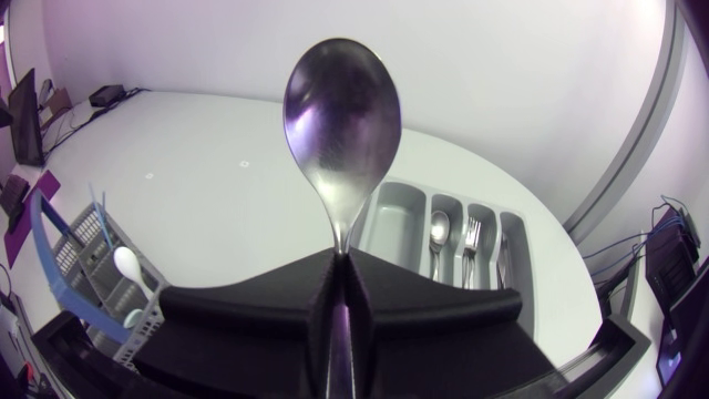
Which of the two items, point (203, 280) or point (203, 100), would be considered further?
point (203, 100)

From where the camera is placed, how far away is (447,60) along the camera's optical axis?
49.7 cm

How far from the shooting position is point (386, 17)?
0.466 meters

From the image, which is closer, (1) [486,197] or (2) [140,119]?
(1) [486,197]

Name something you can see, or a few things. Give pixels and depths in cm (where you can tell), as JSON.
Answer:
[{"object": "pale spoon", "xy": [126, 266]}, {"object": "fork", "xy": [469, 239], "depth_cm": 38.0}]

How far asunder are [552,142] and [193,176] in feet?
2.970

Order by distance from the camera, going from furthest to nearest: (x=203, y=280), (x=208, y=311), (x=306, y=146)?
(x=203, y=280) > (x=306, y=146) > (x=208, y=311)

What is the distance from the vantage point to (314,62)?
0.244ft

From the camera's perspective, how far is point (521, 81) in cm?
46.0

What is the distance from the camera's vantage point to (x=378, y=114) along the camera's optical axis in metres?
0.079

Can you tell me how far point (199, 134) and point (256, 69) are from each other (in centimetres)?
24.6

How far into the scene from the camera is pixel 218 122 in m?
0.593

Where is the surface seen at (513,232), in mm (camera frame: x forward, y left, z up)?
(378, -307, -83)

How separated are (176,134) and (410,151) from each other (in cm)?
59.5

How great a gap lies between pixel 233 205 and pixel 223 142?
203 mm

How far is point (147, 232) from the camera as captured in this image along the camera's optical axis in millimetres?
345

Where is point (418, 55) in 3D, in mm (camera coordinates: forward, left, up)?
(511, -171, 303)

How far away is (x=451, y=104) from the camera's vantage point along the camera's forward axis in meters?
0.570
